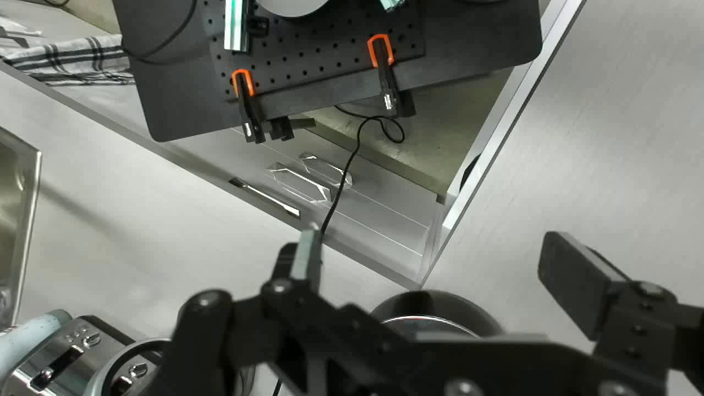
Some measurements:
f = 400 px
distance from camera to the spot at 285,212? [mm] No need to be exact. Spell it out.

Seven hundred forty-one millimetres

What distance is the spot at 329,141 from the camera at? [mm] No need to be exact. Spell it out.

One thousand four hundred seventy-seven millimetres

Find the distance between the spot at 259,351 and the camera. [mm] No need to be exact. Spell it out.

One hundred thirteen millimetres

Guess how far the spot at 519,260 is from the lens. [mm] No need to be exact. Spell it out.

Six hundred fifteen millimetres

